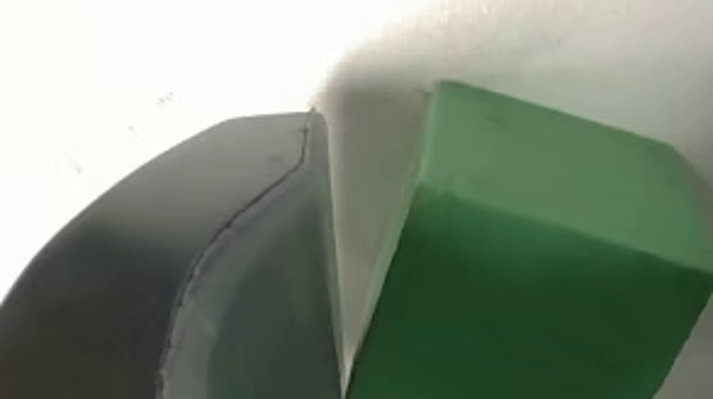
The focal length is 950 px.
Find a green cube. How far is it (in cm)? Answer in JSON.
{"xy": [534, 283], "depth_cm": 12.0}
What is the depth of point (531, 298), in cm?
12.1
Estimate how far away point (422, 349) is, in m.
0.13
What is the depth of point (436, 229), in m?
0.12
